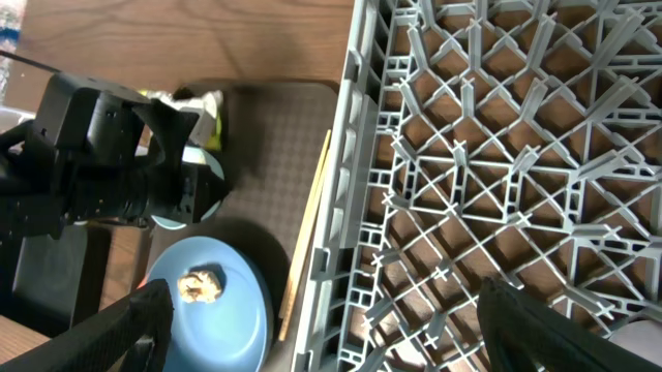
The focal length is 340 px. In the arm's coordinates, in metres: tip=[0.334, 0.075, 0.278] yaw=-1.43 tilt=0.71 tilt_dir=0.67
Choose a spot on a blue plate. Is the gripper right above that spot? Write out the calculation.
Blue plate: pixel (221, 330)
Going straight down, the gripper lands at: (434, 260)
Error right in the image ~ -0.277 m
Error up in the image ~ -0.100 m
Image right, in the arm's axes = (cos(yaw), sin(yaw)) = (cos(-1.43), sin(-1.43)) = (0.140, -0.990)
Image up, in the arm's axes = (-sin(yaw), cos(yaw)) = (0.990, 0.140)
Move = error right * image right + error up * image up = -0.277 * (0.140, -0.990) + (-0.100) * (0.990, 0.140) = (-0.138, 0.260) m
Goal = tip + move = (0.334, 0.075) + (-0.138, 0.260) = (0.196, 0.335) m
Distance to move = sqrt((-0.138)**2 + 0.260**2) = 0.294 m
Lined up (within 0.02 m)? 0.294 >= 0.02, so no
